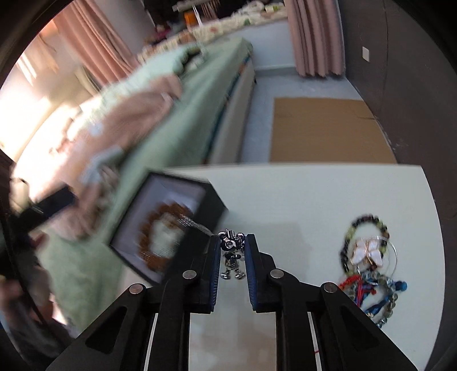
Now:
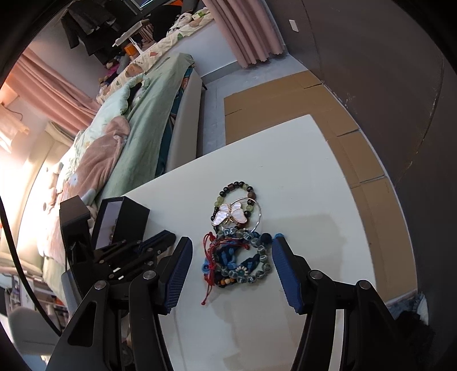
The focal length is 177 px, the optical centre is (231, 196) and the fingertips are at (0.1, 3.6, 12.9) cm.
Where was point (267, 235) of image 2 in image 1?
[399, 283]
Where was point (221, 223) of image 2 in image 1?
[359, 262]
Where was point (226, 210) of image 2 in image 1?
[364, 248]
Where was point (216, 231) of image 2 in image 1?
[345, 268]
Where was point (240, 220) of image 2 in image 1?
[377, 262]
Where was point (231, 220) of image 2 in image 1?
[368, 261]
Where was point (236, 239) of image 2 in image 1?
[371, 283]
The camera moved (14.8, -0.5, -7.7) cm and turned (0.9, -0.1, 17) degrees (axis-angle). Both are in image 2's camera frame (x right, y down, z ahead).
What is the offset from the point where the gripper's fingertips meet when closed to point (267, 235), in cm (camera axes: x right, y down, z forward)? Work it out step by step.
In image 1: (399, 283)
Lens distortion: too large to triangulate
Depth by eye ≈ 17.0 cm
Right of the camera ≈ 3.6 cm
Down from the camera ≈ 3.9 cm
Offset = (right, down, depth) - fingertips = (3.6, 3.9, 17.0) - (0.1, 3.6, 12.9) = (3.5, 0.3, 4.1) cm
Would closing now pinch that exact spot? no
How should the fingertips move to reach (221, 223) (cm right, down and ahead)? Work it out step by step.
In image 1: (359, 262)
Lens distortion: too large to triangulate
Depth by eye ≈ 20.4 cm
Right of the camera = (x - centre x) × depth / focal length = (221 - 231) × 20.4 / 177 = -1.2 cm
Down from the camera = (y - centre y) × depth / focal length = (223 - 196) × 20.4 / 177 = 3.1 cm
Offset = (right, down, depth) - fingertips = (-1.2, 3.1, 20.4) - (0.1, 3.6, 12.9) = (-1.3, -0.5, 7.5) cm
Would closing now pinch that exact spot? no
